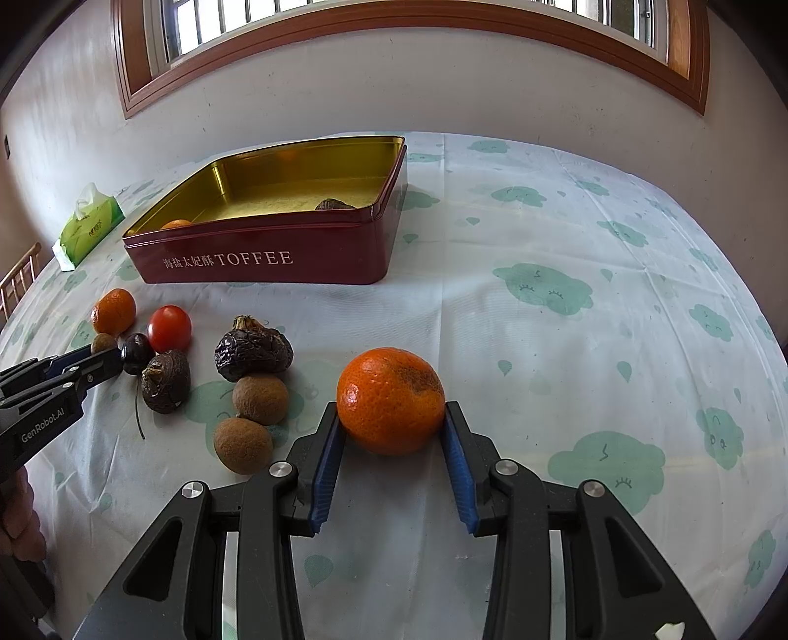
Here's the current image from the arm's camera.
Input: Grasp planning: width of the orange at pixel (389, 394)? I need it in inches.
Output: 1.5
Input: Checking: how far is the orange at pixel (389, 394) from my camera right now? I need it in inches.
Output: 3.9
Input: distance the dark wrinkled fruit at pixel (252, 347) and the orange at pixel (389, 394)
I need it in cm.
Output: 6.3
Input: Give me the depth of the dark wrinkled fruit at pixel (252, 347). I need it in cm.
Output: 11.8
